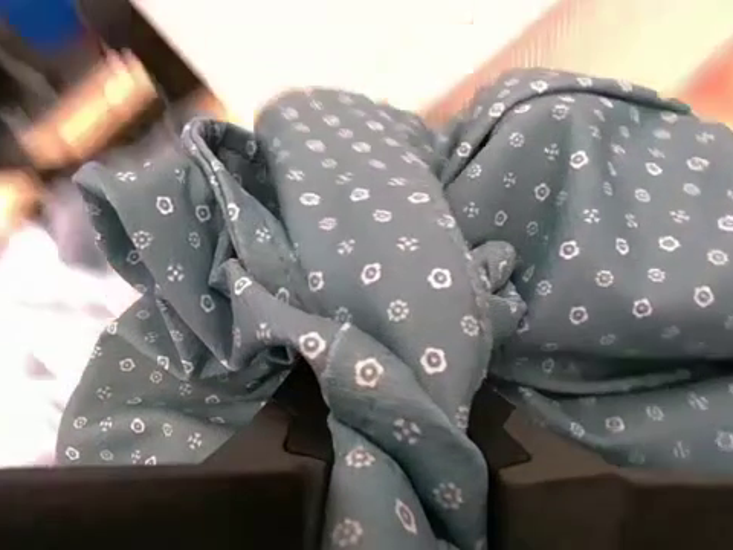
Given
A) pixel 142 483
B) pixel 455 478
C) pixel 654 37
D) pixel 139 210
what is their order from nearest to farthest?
pixel 142 483
pixel 455 478
pixel 139 210
pixel 654 37

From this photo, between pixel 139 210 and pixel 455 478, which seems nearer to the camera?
pixel 455 478

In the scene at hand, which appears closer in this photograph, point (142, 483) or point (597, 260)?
point (142, 483)

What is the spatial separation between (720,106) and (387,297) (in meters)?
0.426

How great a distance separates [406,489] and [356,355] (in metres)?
0.018

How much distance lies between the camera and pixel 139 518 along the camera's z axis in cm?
3.4

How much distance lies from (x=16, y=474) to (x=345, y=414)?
4.1cm

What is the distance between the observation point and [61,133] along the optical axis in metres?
0.656

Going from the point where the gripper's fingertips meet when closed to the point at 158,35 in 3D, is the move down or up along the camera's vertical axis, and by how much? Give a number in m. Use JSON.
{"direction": "up", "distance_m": 0.274}

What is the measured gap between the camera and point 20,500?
33mm

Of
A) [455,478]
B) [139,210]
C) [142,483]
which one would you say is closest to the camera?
[142,483]

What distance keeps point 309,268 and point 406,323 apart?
18 mm

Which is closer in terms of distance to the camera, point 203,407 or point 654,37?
point 203,407

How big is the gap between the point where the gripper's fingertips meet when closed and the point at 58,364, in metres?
0.327

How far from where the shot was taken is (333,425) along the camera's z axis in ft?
0.222

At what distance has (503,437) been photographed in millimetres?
67

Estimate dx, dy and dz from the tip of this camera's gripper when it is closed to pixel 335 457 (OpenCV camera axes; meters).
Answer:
(-0.006, 0.004, -0.048)

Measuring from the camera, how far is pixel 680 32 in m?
0.341

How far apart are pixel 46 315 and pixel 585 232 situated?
0.394 meters

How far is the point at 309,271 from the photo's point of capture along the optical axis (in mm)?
80

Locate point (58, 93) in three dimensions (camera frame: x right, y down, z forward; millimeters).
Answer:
(-1445, -850, 2205)

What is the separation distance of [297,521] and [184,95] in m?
0.626

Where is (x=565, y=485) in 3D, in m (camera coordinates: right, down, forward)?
(0.018, 0.019, 0.047)

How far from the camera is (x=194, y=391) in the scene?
0.324ft

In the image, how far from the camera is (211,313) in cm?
9.1

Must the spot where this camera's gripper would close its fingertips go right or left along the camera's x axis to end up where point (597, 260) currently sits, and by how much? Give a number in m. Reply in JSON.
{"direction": "right", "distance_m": 0.041}

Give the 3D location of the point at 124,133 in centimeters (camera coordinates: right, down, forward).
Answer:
(-30.9, -18.0, 60.7)
